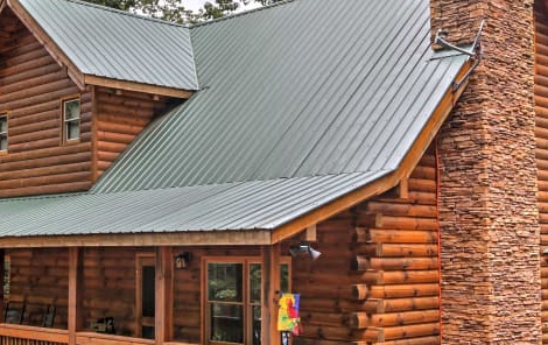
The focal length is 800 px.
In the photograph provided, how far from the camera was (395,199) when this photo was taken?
11.4 metres

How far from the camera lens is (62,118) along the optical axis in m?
16.5

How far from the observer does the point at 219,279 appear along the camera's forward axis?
12733 mm

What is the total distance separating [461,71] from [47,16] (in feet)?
30.6

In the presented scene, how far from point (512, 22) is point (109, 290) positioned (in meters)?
8.62

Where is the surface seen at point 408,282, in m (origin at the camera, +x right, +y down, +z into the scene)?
(1.94, 1.59, 11.51)

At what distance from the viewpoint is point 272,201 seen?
1033 centimetres

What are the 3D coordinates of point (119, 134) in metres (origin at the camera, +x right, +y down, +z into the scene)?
(-3.13, -0.76, 16.11)

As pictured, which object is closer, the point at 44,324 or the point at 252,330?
the point at 252,330

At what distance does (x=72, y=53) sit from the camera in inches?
614

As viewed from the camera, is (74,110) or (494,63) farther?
(74,110)

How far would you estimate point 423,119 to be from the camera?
11.1 metres

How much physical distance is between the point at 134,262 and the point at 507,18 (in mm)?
7760

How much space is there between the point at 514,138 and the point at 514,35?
5.40ft

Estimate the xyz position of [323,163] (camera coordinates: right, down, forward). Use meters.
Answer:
(0.73, -0.13, 11.74)

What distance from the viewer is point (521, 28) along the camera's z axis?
12667 millimetres

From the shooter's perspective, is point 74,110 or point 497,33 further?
point 74,110

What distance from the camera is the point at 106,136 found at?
1587cm

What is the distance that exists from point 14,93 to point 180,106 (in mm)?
3987

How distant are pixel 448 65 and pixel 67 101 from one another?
8279 mm

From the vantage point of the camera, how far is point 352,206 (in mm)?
10722
